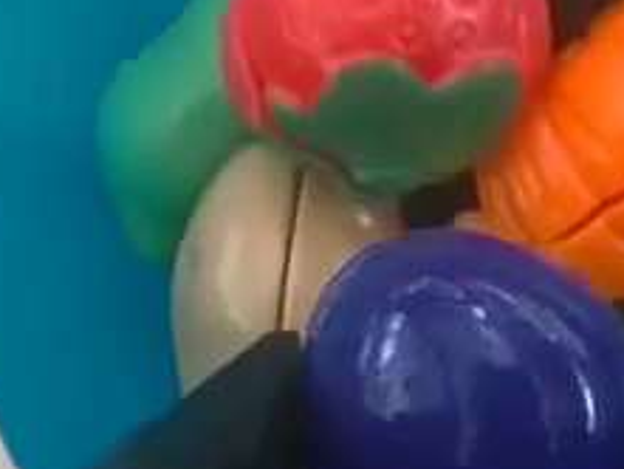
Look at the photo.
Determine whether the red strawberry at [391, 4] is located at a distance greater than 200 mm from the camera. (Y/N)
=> N
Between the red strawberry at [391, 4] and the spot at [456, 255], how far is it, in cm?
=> roughly 4.1 cm
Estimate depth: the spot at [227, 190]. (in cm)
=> roughly 14.8 cm
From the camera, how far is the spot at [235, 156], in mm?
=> roughly 152 mm
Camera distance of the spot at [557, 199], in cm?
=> roughly 13.0 cm
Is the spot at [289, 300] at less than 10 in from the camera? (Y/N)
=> Y
